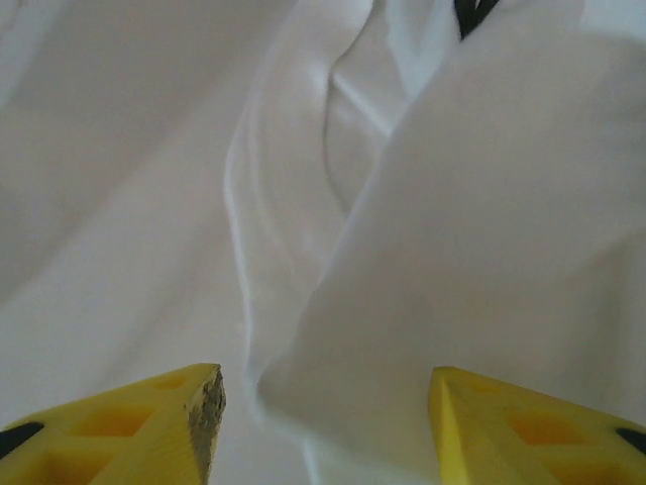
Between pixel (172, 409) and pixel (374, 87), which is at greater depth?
Pixel (374, 87).
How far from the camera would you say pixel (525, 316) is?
0.112 m.
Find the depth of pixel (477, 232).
0.119 m.
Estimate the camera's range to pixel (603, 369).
0.105 m.
